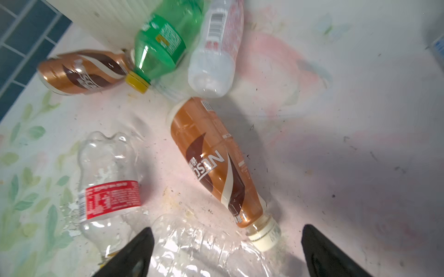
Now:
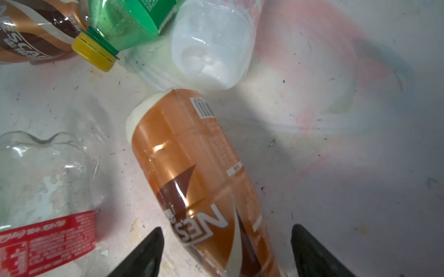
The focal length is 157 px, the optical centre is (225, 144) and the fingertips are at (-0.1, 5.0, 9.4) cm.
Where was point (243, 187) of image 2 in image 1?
[232, 145]
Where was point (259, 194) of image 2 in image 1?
[246, 159]
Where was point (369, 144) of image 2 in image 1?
[310, 121]
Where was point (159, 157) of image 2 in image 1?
[185, 132]
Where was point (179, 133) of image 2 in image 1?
[195, 119]
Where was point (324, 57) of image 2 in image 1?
[279, 72]
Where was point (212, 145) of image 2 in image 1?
[214, 123]
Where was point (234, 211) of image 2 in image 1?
[227, 154]
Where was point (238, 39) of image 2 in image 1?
[225, 68]
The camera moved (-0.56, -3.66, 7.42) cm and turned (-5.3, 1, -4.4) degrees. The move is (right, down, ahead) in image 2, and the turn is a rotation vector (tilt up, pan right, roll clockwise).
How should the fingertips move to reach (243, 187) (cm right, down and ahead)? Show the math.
Match in image 1: (232, 145)
Lens distortion: small
Corrected for the turn = (232, 145) rotated by (5.3, -1, 4.4) degrees = (230, 131)
Disparity in y = 131 - 187 = -56 px
Pixels from centre = 131 - 144 = -13 px
Depth = (focal length * move down - pixels from centre * move ahead) / disparity = (157 * (-3.66) - (-13) * 7.42) / (-56) = (-574.62 - (-96.46)) / (-56) = -478.16 / (-56) = 8.5 cm
Right of the camera = (x - centre x) * depth / focal length = (243 - 225) * 8.5 / 157 = 1.0 cm
Down from the camera = (y - centre y) * depth / focal length = (187 - 144) * 8.5 / 157 = 2.3 cm
Offset = (right, down, depth) - fingertips = (1.0, 2.3, 8.5) - (-0.1, 5.0, 9.4) = (1.1, -2.7, -0.9) cm
Is that point where the fingertips would close? no
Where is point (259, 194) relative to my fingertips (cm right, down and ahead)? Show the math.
Match in image 1: (246, 159)
Lens distortion: small
Corrected for the turn = (246, 159) rotated by (5.3, -1, 4.4) degrees = (242, 146)
Disparity in y = 146 - 194 = -48 px
Pixels from centre = 146 - 144 = 2 px
Depth = (focal length * move down - pixels from centre * move ahead) / disparity = (157 * (-3.66) - 2 * 7.42) / (-48) = (-574.62 - 14.84) / (-48) = -589.46 / (-48) = 12.3 cm
Right of the camera ~ 2.7 cm
Down from the camera ~ 3.7 cm
Offset = (right, down, depth) - fingertips = (2.7, 3.7, 12.3) - (-0.1, 5.0, 9.4) = (2.8, -1.3, 2.9) cm
Is that point where the fingertips would close? no
